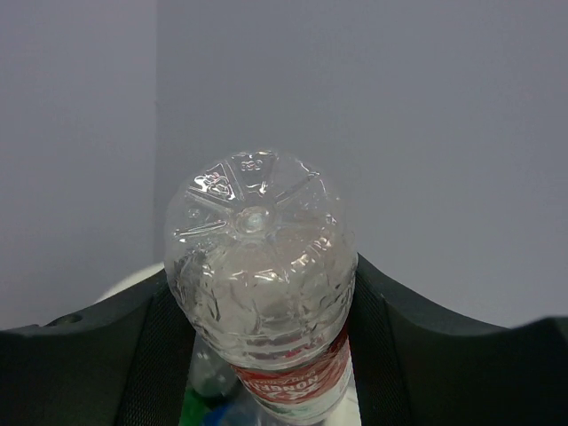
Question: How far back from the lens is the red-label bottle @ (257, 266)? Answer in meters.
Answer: ~0.095 meters

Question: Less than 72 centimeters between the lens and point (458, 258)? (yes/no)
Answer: yes

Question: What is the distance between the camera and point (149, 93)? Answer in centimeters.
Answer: ~44.0 centimeters

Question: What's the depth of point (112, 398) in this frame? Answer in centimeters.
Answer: ~8.0 centimeters

